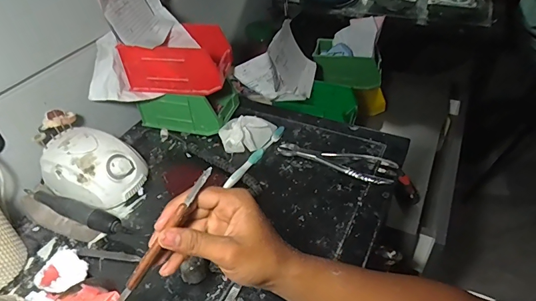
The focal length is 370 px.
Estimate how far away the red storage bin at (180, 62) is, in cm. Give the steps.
Opposite edges: (119, 58), (233, 58)
Physical size across the view ≈ 20.0 cm
Size in the image = 233 − 119 = 114 px
Distance = focal length × physical size ÷ size in the image = 370 × 20.0 ÷ 114 = 64.9 cm
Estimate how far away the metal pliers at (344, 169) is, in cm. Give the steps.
Opposite edges: (277, 151), (393, 180)
Physical size across the view ≈ 19.9 cm
Size in the image = √((393 − 277)² + (180 − 151)²) = 120 px
Distance = focal length × physical size ÷ size in the image = 370 × 19.9 ÷ 120 = 61.4 cm
